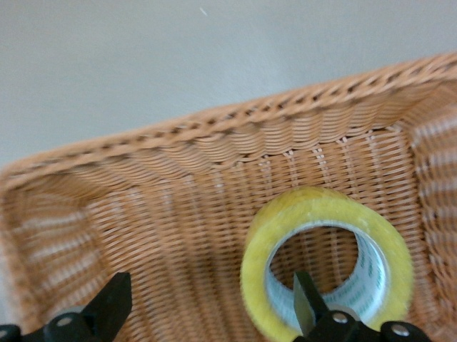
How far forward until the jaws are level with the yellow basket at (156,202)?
Estimated 7.6 centimetres.
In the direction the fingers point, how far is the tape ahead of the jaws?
Approx. 2.6 centimetres.
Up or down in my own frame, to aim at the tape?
Head down to aim at the tape.
